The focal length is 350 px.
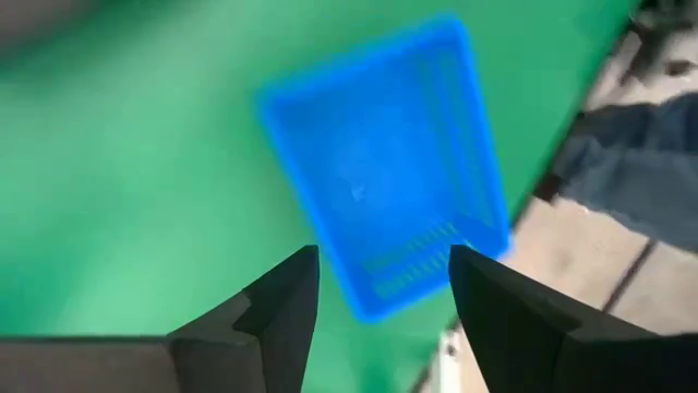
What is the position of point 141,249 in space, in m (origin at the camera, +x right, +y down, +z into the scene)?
(-0.138, 0.032, 0.230)

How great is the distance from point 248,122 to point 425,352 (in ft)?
0.855

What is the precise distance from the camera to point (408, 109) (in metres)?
0.251

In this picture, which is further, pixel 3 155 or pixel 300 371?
pixel 3 155

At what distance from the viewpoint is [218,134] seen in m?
0.222

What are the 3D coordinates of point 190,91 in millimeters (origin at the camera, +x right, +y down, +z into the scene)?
(-97, -65, 210)

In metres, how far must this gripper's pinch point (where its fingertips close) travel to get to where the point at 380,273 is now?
0.167

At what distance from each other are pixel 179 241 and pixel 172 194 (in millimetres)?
33

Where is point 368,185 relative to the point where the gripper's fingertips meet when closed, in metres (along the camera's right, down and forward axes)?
(0.002, -0.030, 0.148)

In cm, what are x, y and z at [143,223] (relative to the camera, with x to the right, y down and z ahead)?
(-13.4, 1.5, 22.5)

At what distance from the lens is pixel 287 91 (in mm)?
174

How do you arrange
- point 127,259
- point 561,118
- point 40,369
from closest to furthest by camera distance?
point 40,369 < point 127,259 < point 561,118

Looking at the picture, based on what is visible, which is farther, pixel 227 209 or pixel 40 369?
pixel 227 209

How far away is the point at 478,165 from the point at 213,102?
0.563ft

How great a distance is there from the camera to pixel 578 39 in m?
0.275

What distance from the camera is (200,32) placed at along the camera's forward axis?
0.202m

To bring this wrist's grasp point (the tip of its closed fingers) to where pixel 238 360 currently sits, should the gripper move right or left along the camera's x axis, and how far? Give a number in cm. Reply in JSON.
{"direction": "left", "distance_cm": 2.6}

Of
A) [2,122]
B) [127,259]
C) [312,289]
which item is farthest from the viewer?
[127,259]

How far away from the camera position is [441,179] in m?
0.277

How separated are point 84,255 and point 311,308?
0.205 metres

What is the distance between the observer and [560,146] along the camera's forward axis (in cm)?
30.4

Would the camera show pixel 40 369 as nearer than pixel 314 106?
Yes

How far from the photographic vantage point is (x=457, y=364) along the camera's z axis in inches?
12.75

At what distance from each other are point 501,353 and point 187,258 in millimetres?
220

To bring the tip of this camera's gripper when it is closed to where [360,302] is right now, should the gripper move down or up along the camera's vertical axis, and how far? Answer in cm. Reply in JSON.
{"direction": "down", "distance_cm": 4.7}

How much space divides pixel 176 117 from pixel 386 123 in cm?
13.6

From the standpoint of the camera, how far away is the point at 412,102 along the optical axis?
0.250 meters
